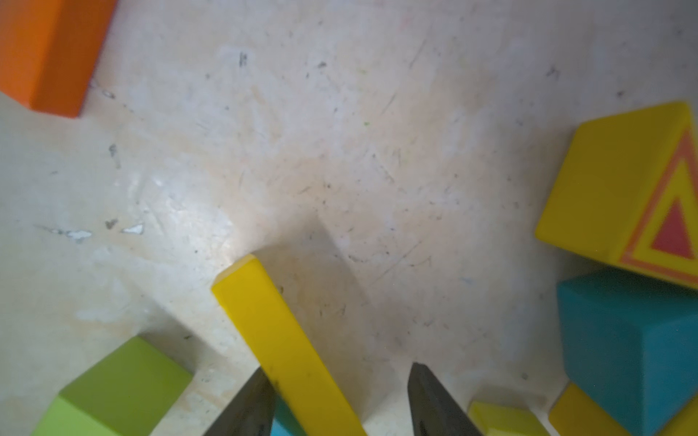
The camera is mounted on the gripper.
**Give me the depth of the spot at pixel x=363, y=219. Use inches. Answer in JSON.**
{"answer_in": 3.6}

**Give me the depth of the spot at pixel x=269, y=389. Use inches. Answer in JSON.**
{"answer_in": 3.3}

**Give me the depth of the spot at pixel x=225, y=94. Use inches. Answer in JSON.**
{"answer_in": 3.3}

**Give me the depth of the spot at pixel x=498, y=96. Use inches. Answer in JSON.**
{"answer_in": 3.2}

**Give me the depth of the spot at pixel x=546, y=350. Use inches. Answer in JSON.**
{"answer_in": 4.1}

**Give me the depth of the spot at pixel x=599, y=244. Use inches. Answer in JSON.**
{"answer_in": 2.8}

